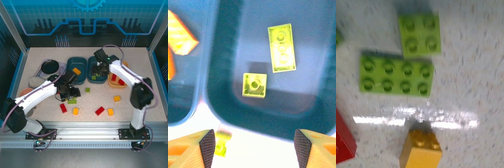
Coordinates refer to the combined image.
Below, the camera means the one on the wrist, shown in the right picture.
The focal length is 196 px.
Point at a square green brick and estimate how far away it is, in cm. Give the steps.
Location: (419, 34)
Opposite edges: (418, 13), (422, 55)
Apparent size = sqrt((422 - 418)^2 + (55 - 13)^2) = 42 px
Physical size ≈ 3.2 cm
Depth = focal length * physical size / apparent size = 196 * 3.2 / 42 = 14.9 cm
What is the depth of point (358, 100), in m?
0.181
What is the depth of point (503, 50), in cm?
19.9
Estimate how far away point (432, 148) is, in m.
0.190
